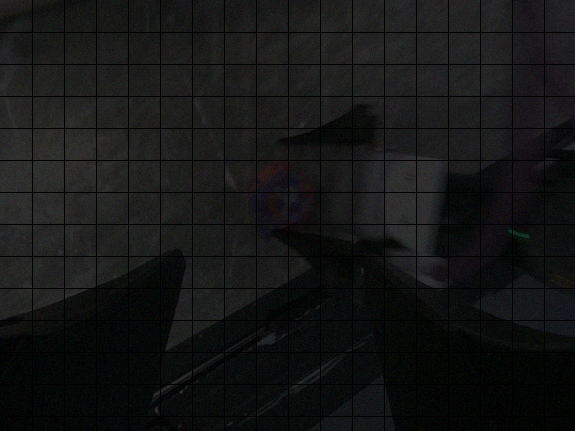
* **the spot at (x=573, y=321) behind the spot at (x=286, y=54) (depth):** 178 millimeters
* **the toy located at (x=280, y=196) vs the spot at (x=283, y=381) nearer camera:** the toy located at (x=280, y=196)
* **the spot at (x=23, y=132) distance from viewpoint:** 260 millimeters
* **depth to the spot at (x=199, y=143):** 306 millimeters
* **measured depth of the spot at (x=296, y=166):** 341 millimeters
